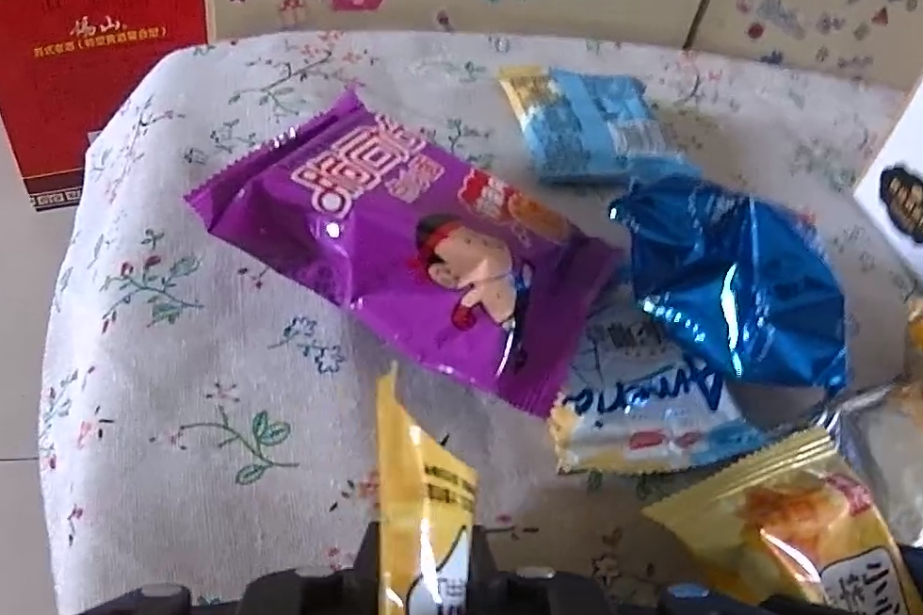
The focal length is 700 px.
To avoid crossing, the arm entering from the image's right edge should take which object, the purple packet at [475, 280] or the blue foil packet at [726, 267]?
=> the blue foil packet
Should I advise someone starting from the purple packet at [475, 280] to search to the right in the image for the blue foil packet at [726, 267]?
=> yes
